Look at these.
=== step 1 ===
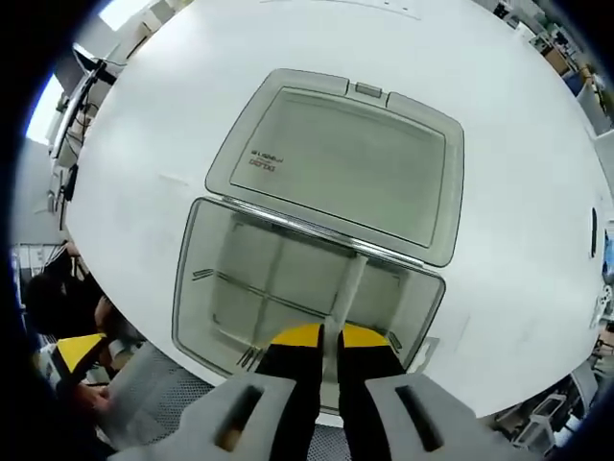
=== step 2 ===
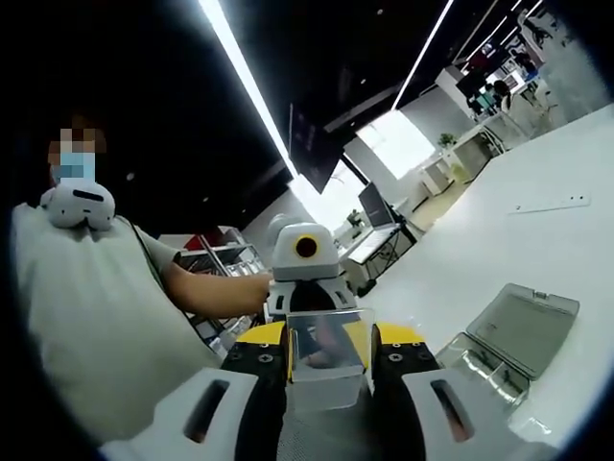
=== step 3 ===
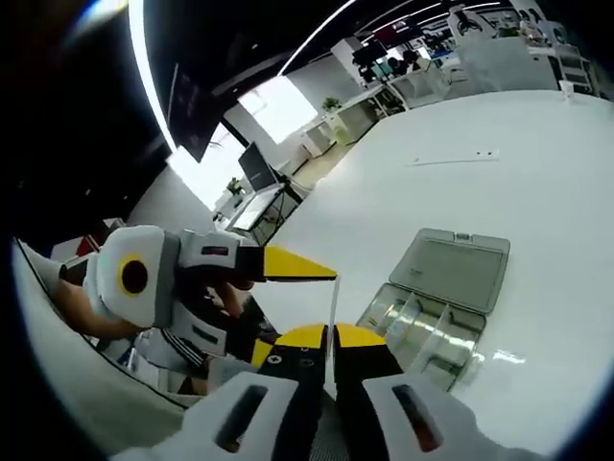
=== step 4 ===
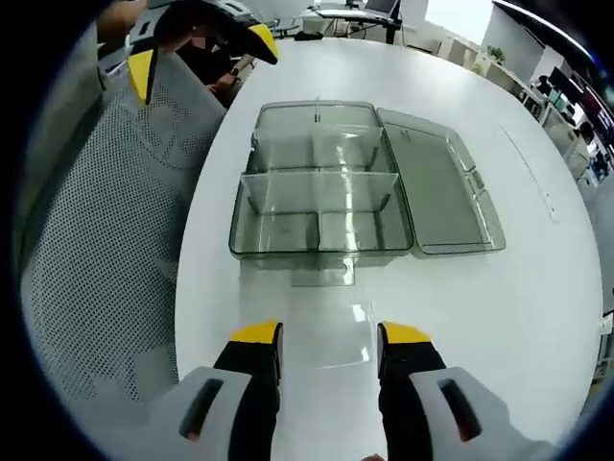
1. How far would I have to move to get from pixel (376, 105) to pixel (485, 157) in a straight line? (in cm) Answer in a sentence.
The distance of pixel (376, 105) from pixel (485, 157) is about 19.6 cm.
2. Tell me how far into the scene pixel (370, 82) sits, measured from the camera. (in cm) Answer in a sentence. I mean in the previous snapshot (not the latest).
In camera coordinates, pixel (370, 82) has a depth of 331.1 cm.
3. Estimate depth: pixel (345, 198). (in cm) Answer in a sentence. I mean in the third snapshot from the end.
Pixel (345, 198) is at a depth of 460.9 cm.
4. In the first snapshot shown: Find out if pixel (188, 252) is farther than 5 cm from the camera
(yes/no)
Yes
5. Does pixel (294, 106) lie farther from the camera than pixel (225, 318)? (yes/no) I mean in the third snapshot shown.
Yes
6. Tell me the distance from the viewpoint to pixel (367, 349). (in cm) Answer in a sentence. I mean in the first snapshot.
Pixel (367, 349) lies at roughly 8.1 cm from the camera.
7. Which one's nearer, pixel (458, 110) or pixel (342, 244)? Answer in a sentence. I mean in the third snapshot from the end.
Pixel (458, 110) and pixel (342, 244) differ in depth, and the closer of them is pixel (342, 244).
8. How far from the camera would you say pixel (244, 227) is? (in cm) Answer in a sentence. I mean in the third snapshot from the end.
Relative to the camera, pixel (244, 227) sits at a depth of 513.6 cm.
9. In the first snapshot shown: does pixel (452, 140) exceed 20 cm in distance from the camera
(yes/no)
No
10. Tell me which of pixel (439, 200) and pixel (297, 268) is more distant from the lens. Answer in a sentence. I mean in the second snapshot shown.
Between pixel (439, 200) and pixel (297, 268), the greater distance from the camera belongs to pixel (439, 200).
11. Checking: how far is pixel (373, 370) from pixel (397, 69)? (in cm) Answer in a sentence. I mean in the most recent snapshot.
A string stretched from pixel (373, 370) to pixel (397, 69) would measure 55.8 cm.
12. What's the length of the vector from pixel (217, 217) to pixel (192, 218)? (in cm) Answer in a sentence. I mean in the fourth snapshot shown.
The Euclidean distance from pixel (217, 217) to pixel (192, 218) measures 3.1 cm.
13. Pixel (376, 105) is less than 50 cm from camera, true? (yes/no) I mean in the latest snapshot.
Yes
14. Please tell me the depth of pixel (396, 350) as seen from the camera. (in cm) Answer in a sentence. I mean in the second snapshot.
The estimated depth of pixel (396, 350) from the camera is 7.7 cm.
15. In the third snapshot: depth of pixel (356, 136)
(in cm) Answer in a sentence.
Pixel (356, 136) has a depth from the camera of 370.8 cm.
